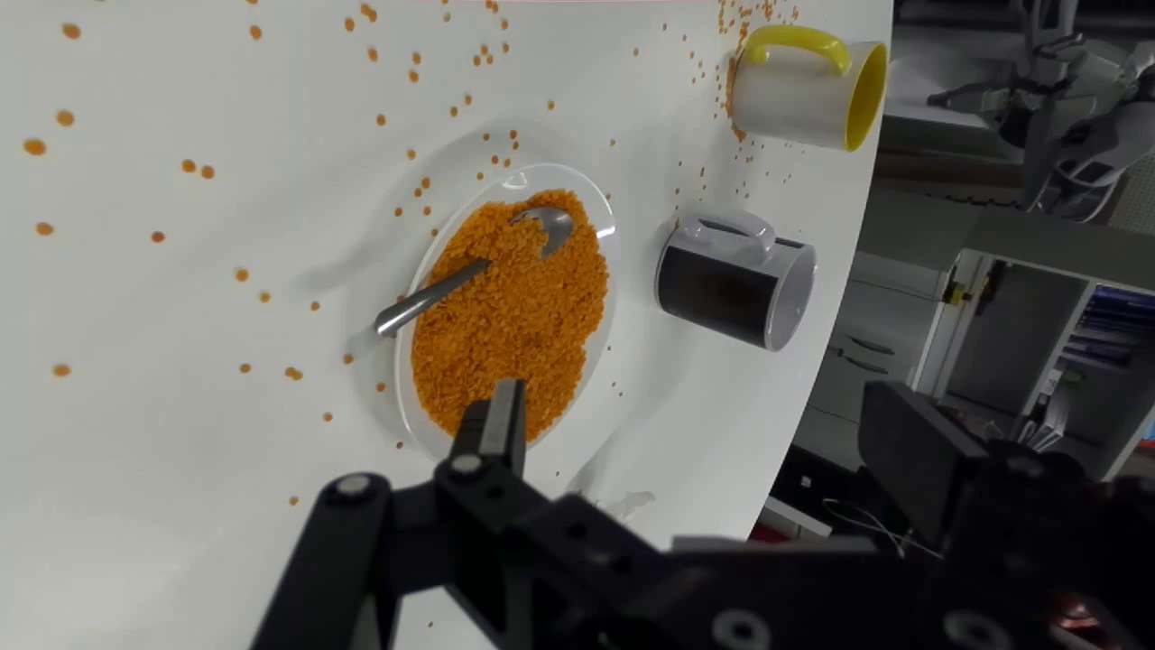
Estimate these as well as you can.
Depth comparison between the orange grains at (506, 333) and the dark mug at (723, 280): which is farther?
The dark mug.

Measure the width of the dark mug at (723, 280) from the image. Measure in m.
Maybe 0.127 m.

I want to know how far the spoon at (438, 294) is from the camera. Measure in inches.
Estimated at 11.8 in.

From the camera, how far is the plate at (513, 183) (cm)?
32.7 cm.

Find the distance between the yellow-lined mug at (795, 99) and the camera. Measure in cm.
Roughly 47.6 cm from the viewpoint.

